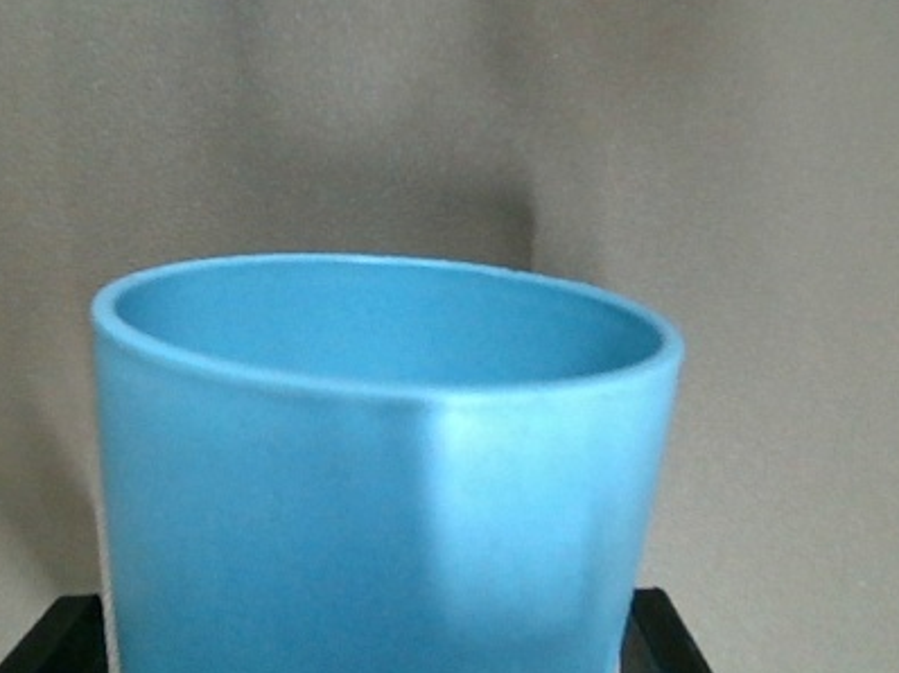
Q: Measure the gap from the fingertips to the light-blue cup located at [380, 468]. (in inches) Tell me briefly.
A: The distance separating the light-blue cup located at [380, 468] from the fingertips is 3.1in.
